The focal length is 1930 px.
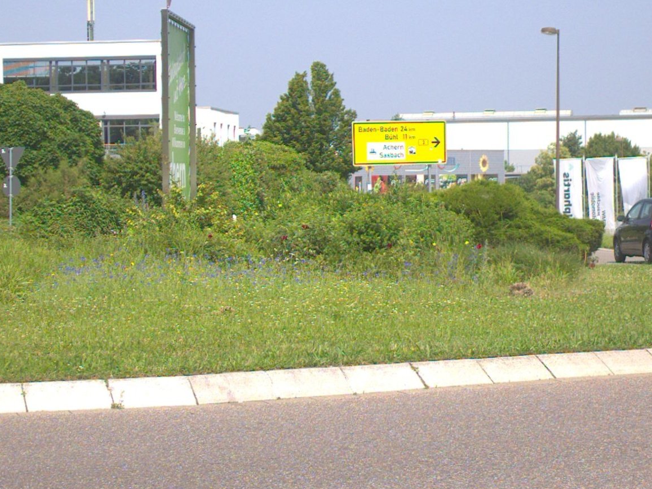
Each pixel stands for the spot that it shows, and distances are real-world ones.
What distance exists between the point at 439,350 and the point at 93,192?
146 feet

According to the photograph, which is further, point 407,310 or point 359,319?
point 407,310

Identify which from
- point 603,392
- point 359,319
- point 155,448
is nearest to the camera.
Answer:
point 155,448

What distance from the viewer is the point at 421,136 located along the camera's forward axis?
4864cm

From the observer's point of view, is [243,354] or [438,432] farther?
[243,354]

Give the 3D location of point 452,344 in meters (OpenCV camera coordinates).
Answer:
(0.87, 0.69, 13.32)

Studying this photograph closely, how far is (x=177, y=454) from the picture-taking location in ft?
32.1

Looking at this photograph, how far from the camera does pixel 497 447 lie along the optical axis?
10.0 m

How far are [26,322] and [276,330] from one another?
6.29ft

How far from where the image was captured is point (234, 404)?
1169 centimetres

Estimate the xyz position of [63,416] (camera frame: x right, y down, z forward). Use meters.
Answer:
(-1.52, 0.99, 11.22)

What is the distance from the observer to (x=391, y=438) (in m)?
10.2

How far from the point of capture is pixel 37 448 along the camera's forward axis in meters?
9.99

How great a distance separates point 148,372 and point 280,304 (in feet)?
15.3

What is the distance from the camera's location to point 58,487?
28.9 ft

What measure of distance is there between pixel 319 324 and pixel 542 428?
418 centimetres

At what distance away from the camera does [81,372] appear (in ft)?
38.5

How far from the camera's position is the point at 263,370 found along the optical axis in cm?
1206

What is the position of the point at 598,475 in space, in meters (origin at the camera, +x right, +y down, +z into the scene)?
(1.30, 1.10, 9.24)

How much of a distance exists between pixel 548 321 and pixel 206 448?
595cm

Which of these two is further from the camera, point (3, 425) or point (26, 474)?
point (3, 425)

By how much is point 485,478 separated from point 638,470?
0.78m

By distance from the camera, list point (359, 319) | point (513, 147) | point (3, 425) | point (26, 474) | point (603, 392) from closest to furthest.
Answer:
point (26, 474) < point (3, 425) < point (603, 392) < point (359, 319) < point (513, 147)
